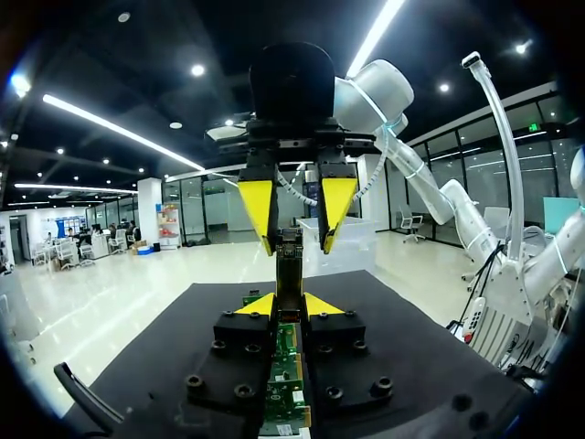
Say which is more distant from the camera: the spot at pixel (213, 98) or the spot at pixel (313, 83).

the spot at pixel (213, 98)

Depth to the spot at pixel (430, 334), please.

26.7 centimeters

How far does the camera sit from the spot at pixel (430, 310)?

138.4 centimeters

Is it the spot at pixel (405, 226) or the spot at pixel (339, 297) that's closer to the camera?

the spot at pixel (339, 297)

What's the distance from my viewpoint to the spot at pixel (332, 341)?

6.7 centimeters

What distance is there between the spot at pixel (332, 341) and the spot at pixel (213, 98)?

323.0 centimeters

